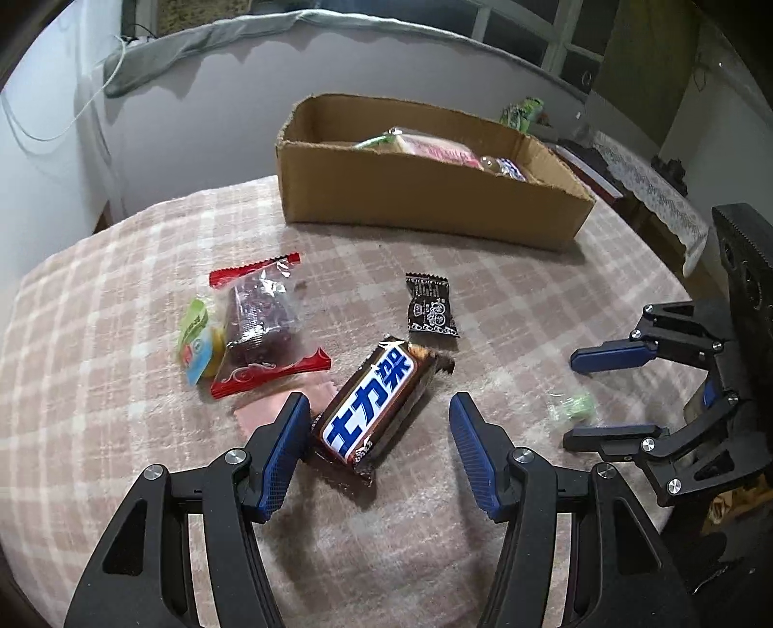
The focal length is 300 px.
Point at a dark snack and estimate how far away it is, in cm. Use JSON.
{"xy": [430, 304], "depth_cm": 16.7}
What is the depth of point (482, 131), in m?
0.288
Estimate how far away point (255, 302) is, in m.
0.127
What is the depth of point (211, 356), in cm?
11.4
